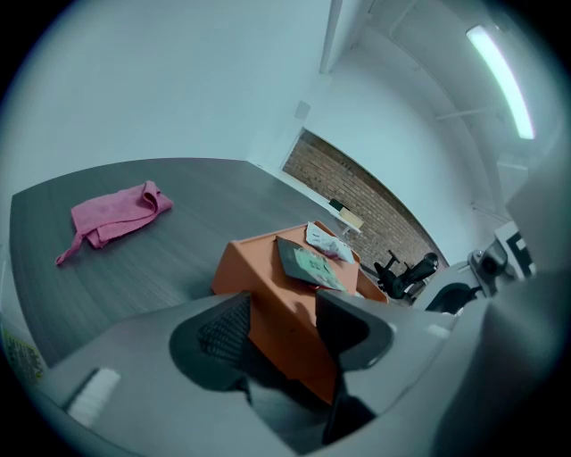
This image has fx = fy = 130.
**Can you tell how far point (318, 235) is from the camera (m)?**
0.24m

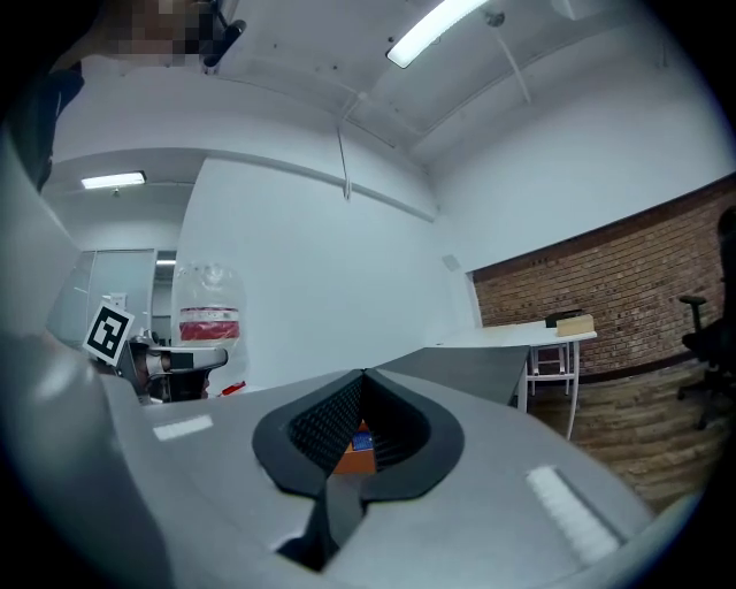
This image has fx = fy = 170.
**Can you tell how far point (338, 197) is from the camera (m)?**
1.16m

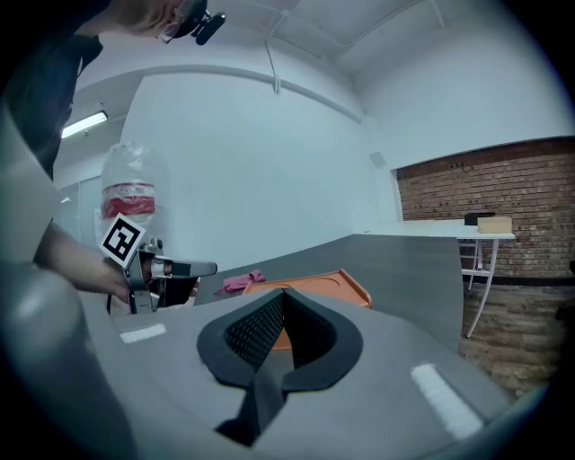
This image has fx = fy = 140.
**Can you tell how far point (202, 203) is from the camera (m)?**
0.60m

